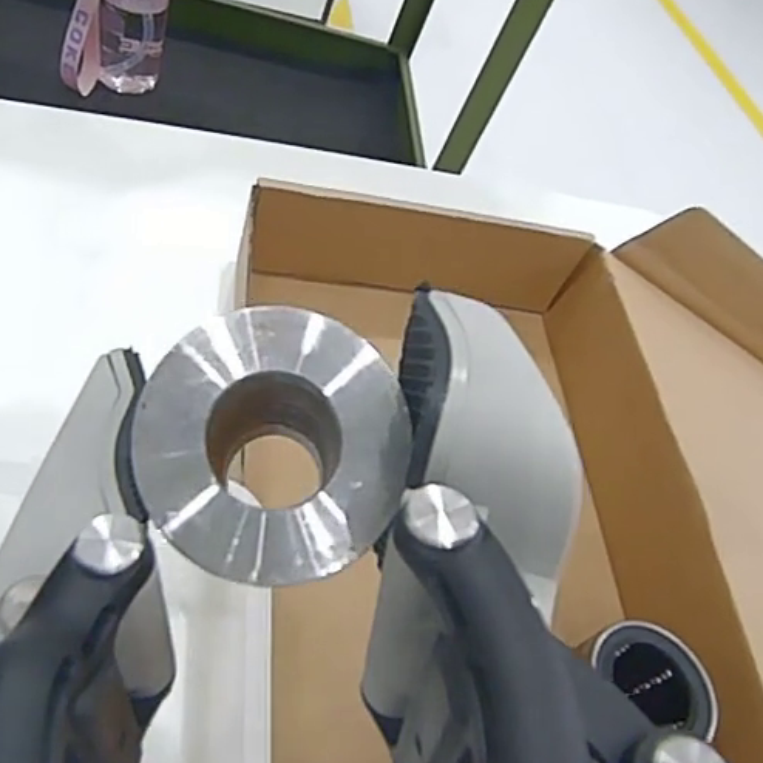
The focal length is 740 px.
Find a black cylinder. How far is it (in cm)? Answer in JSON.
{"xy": [649, 681], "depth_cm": 28.4}
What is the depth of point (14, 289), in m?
0.413
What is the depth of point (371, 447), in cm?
11.2
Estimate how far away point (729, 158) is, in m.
2.094
